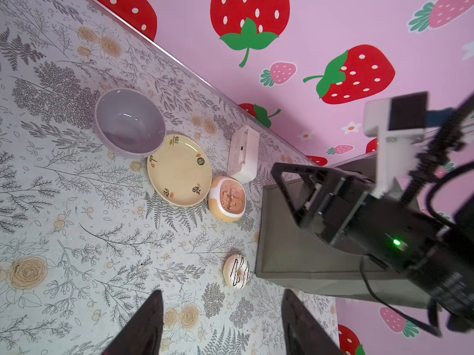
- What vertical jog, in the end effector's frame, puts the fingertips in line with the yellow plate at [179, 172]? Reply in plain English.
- Go 8.5 centimeters down.
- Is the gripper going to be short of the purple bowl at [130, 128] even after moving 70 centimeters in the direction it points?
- No
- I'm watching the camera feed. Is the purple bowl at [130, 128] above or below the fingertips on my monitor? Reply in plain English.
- The purple bowl at [130, 128] appears above the fingertips in the image.
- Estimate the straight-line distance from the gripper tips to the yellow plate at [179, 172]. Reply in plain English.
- It's 36.0 centimeters.
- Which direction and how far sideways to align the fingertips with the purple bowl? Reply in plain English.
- About 18.2 centimeters left.
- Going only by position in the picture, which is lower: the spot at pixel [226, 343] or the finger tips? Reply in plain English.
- In the picture, the spot at pixel [226, 343] appears lower than the finger tips.
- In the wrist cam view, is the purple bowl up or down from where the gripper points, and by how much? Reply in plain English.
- Offset is 0.5 centimeters up.
